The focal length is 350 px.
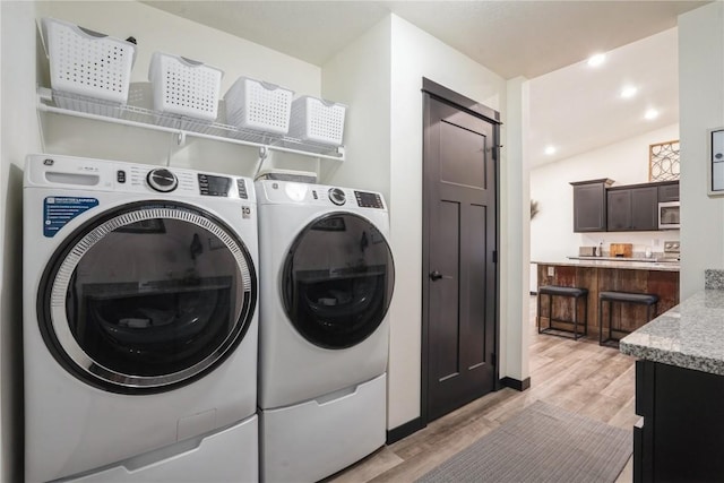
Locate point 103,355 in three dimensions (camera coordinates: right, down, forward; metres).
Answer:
(-0.80, 0.35, 1.08)

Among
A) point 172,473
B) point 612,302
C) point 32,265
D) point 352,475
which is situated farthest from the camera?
point 612,302

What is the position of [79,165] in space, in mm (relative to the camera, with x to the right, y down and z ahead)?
(-887, -238, 1095)

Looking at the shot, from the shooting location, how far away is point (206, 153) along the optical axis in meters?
1.99

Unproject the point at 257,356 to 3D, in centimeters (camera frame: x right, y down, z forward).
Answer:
(-43, 48, 145)

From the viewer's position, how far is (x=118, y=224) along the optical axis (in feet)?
3.60

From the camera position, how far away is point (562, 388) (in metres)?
2.71

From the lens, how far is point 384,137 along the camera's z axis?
1975 mm

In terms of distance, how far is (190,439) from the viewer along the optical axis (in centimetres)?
127

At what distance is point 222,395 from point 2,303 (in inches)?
28.2

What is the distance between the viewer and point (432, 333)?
2.19 meters

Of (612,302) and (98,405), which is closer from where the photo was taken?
(98,405)

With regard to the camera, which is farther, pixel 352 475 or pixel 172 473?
pixel 352 475

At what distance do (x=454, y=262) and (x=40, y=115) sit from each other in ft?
7.45

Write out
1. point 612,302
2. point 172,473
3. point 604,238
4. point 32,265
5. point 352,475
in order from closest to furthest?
point 32,265, point 172,473, point 352,475, point 612,302, point 604,238

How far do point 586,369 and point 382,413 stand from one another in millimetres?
2281

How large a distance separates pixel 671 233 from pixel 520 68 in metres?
5.36

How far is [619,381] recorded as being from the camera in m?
2.85

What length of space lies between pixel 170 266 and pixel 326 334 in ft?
2.30

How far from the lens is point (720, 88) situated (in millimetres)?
1803

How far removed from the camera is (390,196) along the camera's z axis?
194 cm

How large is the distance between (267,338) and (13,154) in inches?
41.0

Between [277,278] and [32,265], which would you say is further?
[277,278]
